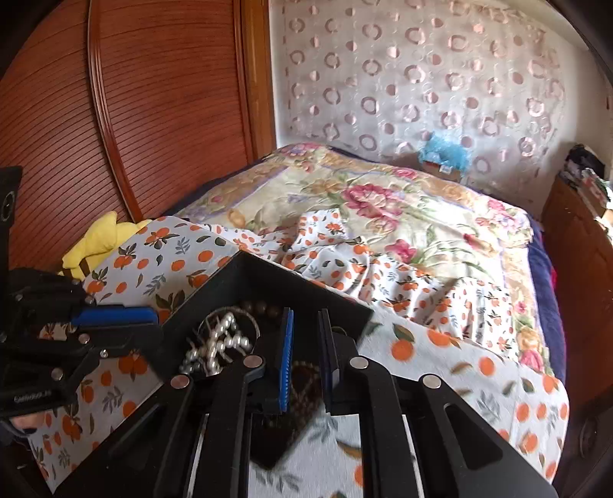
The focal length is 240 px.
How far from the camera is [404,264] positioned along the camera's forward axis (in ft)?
2.06

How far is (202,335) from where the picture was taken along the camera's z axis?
174 mm

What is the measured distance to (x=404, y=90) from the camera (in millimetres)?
1285

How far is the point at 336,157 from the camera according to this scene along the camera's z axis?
3.862 ft

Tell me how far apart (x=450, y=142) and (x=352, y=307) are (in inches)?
71.78

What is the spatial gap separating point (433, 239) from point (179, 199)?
1015mm

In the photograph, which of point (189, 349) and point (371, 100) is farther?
point (371, 100)

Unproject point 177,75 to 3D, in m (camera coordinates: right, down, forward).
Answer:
(-0.497, -0.711, 0.608)

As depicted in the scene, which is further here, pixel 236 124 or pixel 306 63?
pixel 306 63

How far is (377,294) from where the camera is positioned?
543 mm

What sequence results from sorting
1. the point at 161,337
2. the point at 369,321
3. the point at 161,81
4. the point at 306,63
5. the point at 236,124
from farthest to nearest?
the point at 306,63 → the point at 236,124 → the point at 161,81 → the point at 369,321 → the point at 161,337

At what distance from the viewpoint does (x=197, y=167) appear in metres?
0.92

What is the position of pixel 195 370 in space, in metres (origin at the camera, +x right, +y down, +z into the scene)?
(-0.093, 0.095, 0.170)

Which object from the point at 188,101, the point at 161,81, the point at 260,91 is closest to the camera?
the point at 161,81

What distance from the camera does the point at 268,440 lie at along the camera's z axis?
5.32 inches

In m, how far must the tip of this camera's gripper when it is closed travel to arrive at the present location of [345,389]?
0.06

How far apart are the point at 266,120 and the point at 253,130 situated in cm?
94.6

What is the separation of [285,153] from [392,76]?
1.06m

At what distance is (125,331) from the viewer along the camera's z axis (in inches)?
3.72

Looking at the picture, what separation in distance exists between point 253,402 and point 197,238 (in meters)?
0.29

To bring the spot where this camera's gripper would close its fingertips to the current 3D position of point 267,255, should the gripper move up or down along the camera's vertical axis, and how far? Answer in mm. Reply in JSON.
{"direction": "up", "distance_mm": 45}

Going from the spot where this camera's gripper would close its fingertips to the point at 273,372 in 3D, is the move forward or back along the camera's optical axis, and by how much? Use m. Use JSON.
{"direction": "back", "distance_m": 0.054}

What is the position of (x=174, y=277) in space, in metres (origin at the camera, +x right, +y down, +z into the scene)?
(-0.163, 0.024, 0.261)

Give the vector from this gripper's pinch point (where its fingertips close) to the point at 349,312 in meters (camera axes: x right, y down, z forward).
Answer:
(0.030, 0.001, 0.033)

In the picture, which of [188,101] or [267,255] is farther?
[188,101]

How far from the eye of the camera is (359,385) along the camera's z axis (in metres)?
0.07

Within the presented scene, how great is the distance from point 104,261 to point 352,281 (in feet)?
1.66
